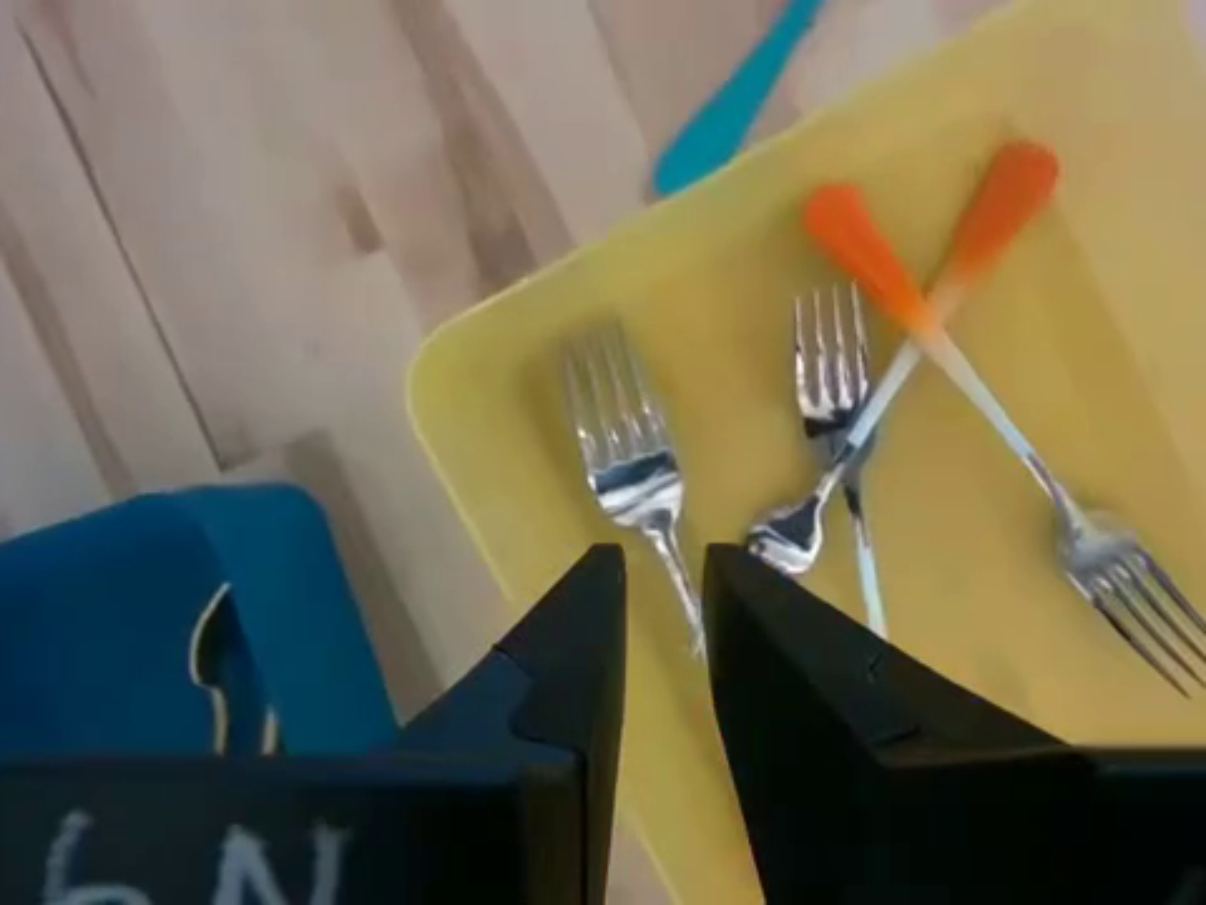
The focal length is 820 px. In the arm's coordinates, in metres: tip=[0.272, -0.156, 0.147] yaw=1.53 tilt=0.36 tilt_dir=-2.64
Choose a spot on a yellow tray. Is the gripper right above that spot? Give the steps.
Yellow tray: pixel (1146, 335)
Where the gripper would land: (729, 485)
Gap right in the picture ≈ 0.117 m
Gap up in the picture ≈ 0.046 m
Picture right, in the arm's axes = (cos(yaw), sin(yaw)) = (cos(1.53), sin(1.53)) = (0.041, 0.999)
Picture up, in the arm's axes = (-sin(yaw), cos(yaw)) = (-0.999, 0.041)
Move = gap right × picture right + gap up × picture up = 0.117 × (0.041, 0.999) + 0.046 × (-0.999, 0.041) = (-0.041, 0.119) m
Target = tip + move = (0.272, -0.156) + (-0.041, 0.119) = (0.231, -0.037) m
Length of the move = √((-0.041)² + 0.119²) = 0.126 m
Lined up (within 0.02 m)? 0.126 ≥ 0.02, so no
